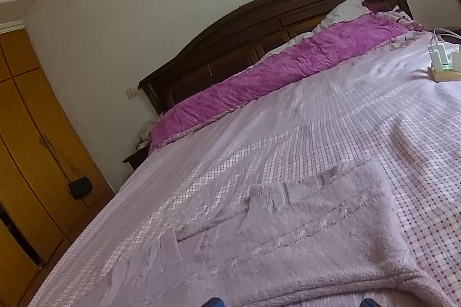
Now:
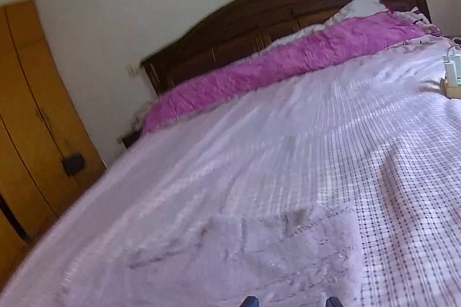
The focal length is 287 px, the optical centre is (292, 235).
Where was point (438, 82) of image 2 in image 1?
[426, 71]
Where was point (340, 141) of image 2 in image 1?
[351, 123]
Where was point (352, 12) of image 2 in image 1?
[338, 17]
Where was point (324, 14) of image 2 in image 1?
[311, 22]
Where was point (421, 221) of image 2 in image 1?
[429, 161]
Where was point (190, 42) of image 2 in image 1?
[186, 60]
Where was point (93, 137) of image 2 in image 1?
[97, 161]
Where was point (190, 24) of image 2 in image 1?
[184, 43]
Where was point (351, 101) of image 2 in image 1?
[351, 94]
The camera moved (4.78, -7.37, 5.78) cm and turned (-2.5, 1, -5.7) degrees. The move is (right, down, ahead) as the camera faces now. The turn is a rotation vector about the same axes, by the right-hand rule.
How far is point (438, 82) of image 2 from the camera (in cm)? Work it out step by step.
Same point in image 1: (426, 71)
Lens distortion: too large to triangulate
Estimated depth ≈ 65.0 cm
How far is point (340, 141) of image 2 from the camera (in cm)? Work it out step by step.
Same point in image 1: (351, 123)
Lens distortion: too large to triangulate
Estimated depth ≈ 46.2 cm
